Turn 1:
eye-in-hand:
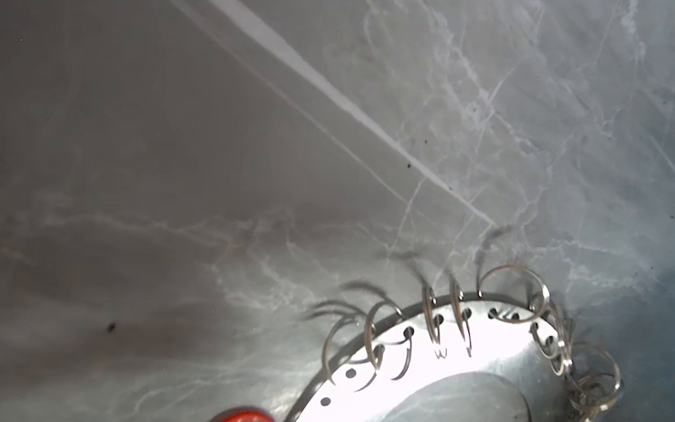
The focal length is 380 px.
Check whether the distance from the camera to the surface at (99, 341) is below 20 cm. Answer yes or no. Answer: yes
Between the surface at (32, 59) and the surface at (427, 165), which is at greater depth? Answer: the surface at (427, 165)
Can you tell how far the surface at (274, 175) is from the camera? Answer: 11.0 cm
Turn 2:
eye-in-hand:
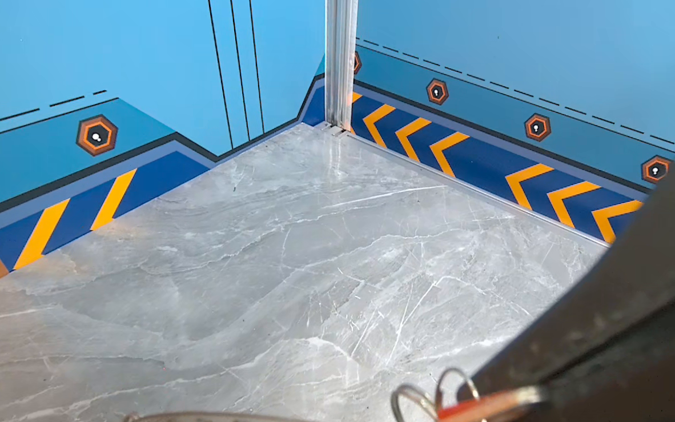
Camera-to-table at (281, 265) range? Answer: 51.4 cm
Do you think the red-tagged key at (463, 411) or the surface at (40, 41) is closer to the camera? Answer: the red-tagged key at (463, 411)
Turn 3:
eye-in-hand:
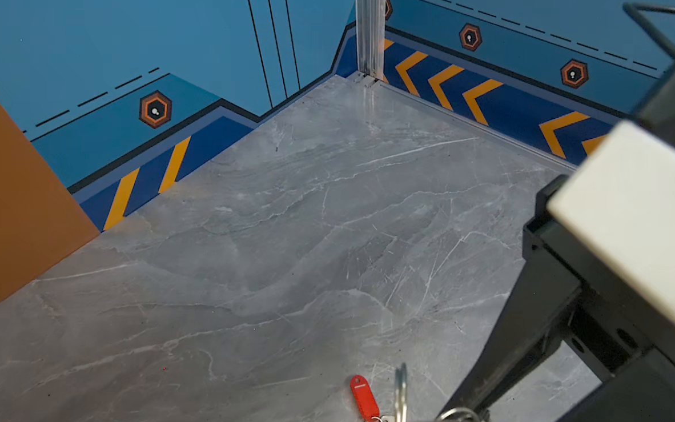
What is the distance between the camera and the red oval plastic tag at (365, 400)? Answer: 39.5 cm
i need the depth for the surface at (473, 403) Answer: 13.1 cm
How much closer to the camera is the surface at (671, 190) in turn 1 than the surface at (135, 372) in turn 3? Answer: 29.7 cm
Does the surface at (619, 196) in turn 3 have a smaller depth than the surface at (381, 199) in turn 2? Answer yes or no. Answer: yes
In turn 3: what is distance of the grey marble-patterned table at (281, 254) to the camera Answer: 53.4 cm
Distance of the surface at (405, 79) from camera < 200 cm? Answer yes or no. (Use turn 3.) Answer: yes
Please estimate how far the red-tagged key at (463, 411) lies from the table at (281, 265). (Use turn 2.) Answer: 46.1 cm
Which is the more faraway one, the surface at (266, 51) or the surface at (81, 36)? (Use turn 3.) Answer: the surface at (266, 51)
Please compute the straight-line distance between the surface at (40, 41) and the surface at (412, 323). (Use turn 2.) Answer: 47.4 cm
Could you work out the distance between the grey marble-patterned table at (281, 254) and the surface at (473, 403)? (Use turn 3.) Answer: 42.1 cm
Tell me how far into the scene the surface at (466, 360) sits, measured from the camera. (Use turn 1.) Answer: 13.8 cm
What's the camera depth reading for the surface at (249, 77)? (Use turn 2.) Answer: 67.5 cm
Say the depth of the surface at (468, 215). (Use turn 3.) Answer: 55.7 cm
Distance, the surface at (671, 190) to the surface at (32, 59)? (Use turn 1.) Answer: 21.6 cm
